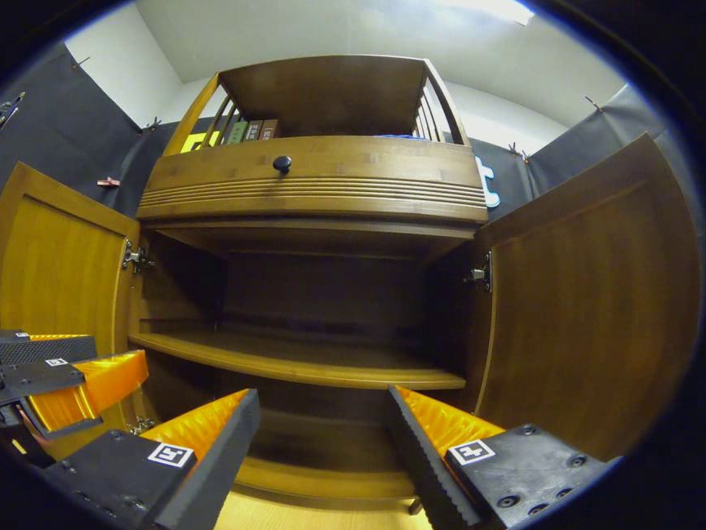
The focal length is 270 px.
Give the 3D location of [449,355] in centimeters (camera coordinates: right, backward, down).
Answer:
(17.1, -40.9, 17.4)

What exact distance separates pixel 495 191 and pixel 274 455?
4.232 ft

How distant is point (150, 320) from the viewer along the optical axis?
38.7 cm

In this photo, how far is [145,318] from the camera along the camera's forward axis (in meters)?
0.37

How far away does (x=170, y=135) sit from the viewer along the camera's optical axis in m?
0.87

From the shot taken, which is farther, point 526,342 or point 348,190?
point 348,190

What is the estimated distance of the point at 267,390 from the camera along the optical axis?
25.28 inches

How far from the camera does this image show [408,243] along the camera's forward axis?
0.42m

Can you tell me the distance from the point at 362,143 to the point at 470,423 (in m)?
0.40

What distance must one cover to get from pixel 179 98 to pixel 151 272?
6.062 feet

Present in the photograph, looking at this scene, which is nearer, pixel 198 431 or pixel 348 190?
pixel 198 431

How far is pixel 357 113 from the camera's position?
713 mm

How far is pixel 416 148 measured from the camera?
1.176 feet

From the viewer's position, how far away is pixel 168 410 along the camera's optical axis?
0.39m

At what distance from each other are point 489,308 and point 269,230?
326 millimetres

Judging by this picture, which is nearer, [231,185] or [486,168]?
[231,185]

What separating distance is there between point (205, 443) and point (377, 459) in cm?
58.7

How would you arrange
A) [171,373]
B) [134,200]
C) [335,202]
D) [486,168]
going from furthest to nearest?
[486,168] → [134,200] → [171,373] → [335,202]

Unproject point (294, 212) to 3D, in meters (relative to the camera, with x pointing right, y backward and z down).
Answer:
(-0.077, -0.335, -0.079)

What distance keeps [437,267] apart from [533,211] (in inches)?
14.15

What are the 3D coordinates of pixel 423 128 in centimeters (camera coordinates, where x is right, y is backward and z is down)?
(21.6, -65.1, -44.7)

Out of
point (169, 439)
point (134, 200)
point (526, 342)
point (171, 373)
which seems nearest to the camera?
point (169, 439)

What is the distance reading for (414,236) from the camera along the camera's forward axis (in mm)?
358
